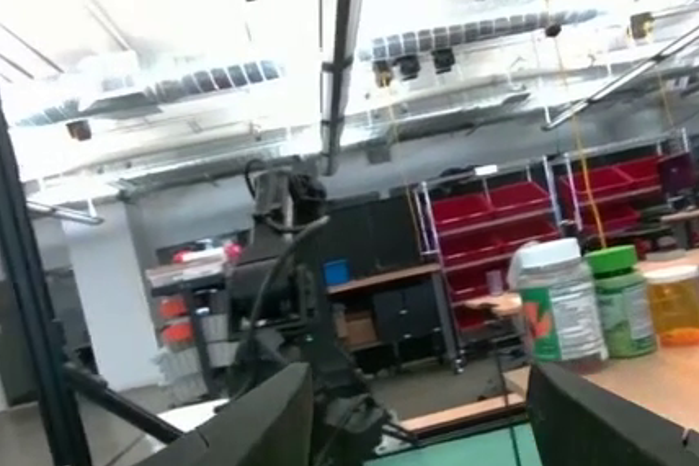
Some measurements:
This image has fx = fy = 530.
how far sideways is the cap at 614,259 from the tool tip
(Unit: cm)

Right by 20.4 cm

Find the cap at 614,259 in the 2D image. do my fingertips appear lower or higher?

Lower

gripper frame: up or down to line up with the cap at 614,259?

Down

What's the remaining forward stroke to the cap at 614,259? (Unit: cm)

34.4 cm

